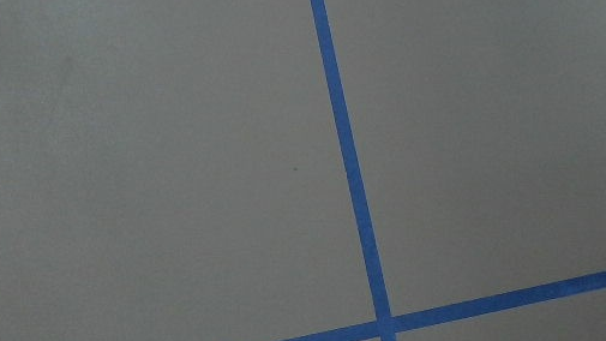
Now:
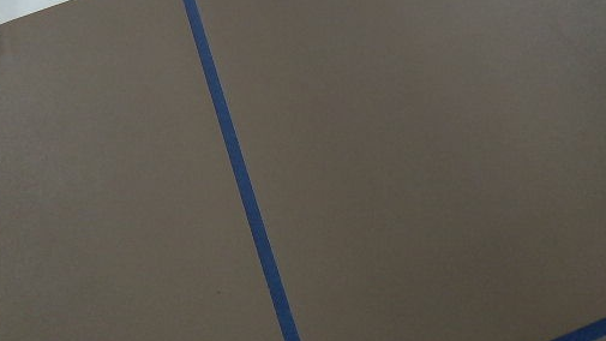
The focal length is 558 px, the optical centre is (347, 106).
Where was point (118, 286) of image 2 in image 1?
[195, 148]
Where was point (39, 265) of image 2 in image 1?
[117, 116]
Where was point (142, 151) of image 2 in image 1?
[227, 17]
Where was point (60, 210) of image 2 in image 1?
[141, 65]
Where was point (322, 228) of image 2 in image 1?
[406, 121]
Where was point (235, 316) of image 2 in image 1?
[310, 194]
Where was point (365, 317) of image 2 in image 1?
[440, 215]
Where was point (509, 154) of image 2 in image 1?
out of view
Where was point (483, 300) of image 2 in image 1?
[564, 217]
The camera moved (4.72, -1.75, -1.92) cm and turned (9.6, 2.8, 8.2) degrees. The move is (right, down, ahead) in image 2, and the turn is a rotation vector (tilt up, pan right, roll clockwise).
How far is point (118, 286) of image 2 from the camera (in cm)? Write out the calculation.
In image 1: (195, 148)
Lens distortion: small
Without the rotation = (195, 148) rotated by (-9.6, -2.8, -8.2) degrees = (175, 270)
Shift in x = 175 - 118 = 57 px
Pixels from centre = 175 - 347 = -172 px
Depth = (focal length * move right - pixels from centre * move ahead) / shift = (558 * 4.72 - (-172) * (-1.92)) / 57 = (2633.76 - 330.24) / 57 = 2303.52 / 57 = 40.4 cm
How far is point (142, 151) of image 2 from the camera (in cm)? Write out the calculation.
In image 1: (227, 17)
Lens distortion: small
Without the rotation = (227, 17) rotated by (-9.6, -2.8, -8.2) degrees = (195, 130)
Shift in x = 195 - 142 = 53 px
Pixels from centre = 195 - 347 = -152 px
Depth = (focal length * move right - pixels from centre * move ahead) / shift = (558 * 4.72 - (-152) * (-1.92)) / 53 = (2633.76 - 291.84) / 53 = 2341.92 / 53 = 44.2 cm
